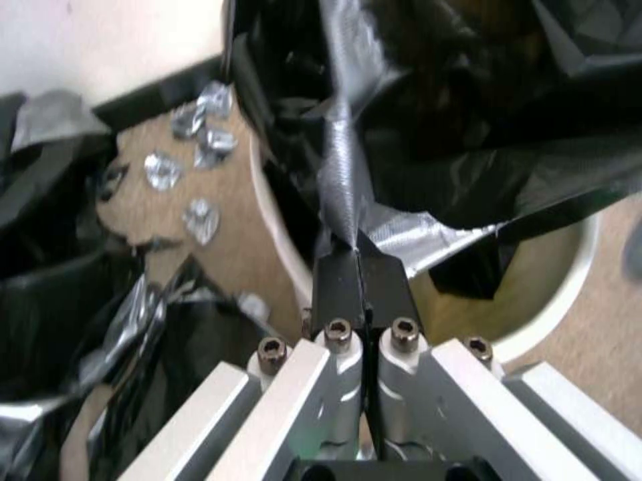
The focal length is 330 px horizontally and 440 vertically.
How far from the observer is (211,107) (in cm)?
57.3

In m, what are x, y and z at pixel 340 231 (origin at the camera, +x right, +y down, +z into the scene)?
(0.007, -0.004, 0.145)

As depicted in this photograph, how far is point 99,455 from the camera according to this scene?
341 millimetres

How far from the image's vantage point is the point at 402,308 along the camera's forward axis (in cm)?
11.3

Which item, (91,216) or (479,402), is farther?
(91,216)

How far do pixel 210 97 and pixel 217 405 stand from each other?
0.57 m

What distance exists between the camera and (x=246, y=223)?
51.6cm

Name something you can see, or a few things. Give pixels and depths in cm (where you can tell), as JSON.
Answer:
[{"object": "trash bag", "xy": [434, 134]}, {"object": "trash bin", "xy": [578, 262], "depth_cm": 22.6}]

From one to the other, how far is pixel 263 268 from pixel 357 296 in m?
0.39

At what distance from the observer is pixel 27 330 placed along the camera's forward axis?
30.0cm

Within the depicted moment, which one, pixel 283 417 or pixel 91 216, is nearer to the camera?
pixel 283 417

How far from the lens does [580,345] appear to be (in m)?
0.45

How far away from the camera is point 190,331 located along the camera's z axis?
0.36 m

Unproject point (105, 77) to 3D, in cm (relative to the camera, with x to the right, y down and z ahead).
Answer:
(-33.2, -19.0, 49.4)

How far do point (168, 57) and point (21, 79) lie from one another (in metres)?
0.19

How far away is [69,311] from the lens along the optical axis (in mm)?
337

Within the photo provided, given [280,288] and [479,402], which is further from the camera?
[280,288]

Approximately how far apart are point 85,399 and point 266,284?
0.25m
